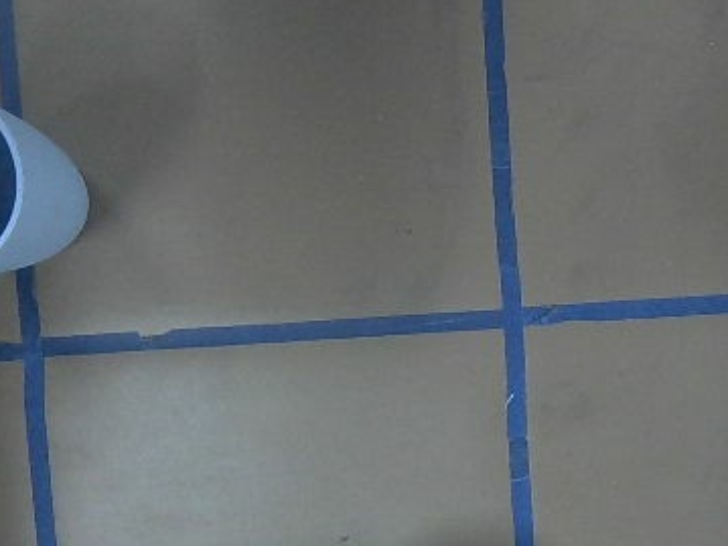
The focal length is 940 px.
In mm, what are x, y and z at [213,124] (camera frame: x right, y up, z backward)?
(-74, 74, -495)

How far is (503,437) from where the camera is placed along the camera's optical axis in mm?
479

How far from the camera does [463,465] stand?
48.2 centimetres

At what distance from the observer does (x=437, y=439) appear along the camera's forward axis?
48.3 cm

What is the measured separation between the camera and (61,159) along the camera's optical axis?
474 mm

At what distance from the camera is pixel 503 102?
480 millimetres

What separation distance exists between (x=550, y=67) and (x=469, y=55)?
41 mm

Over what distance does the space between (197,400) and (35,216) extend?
0.128 metres

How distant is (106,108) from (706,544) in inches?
15.00

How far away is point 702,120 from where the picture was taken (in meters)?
0.469

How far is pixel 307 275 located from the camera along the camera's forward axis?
0.490 metres

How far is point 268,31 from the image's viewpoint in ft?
1.613

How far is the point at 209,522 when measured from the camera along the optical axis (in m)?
0.494

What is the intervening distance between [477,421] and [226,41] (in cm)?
22.9

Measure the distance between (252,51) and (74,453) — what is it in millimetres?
225

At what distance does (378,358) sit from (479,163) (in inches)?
4.41

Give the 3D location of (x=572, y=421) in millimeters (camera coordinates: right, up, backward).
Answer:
(108, -76, -476)

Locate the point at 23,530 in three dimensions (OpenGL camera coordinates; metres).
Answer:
(-0.176, -0.134, -0.504)
